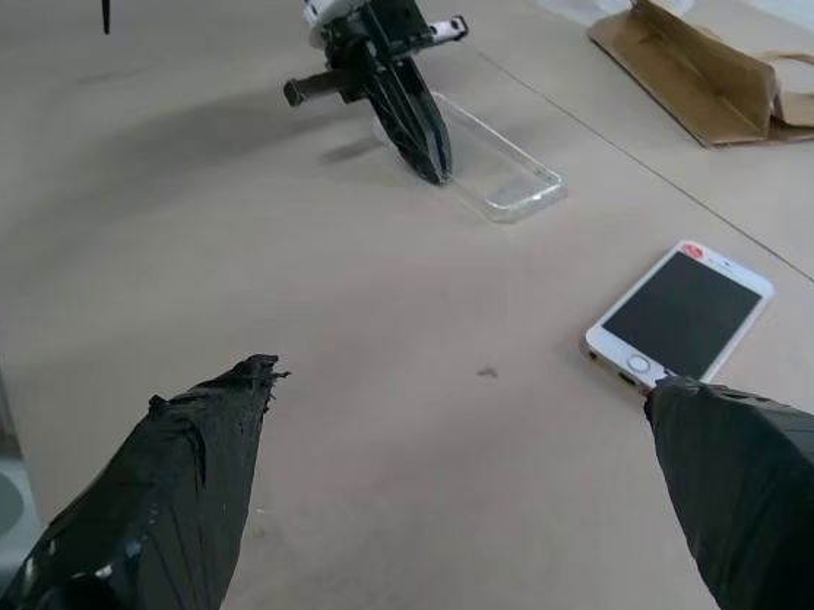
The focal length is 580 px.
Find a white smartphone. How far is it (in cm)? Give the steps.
Location: (686, 315)
Endpoints: (634, 286), (727, 355)
Span in pixels = √((727 - 634)² + (355 - 286)²) = 116 px
True span ≈ 5.4 cm
Depth = focal length × true span / span in pixels = 580 × 5.4 / 116 = 27.0 cm
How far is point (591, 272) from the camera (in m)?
0.308
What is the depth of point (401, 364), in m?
0.253
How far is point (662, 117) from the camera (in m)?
0.423
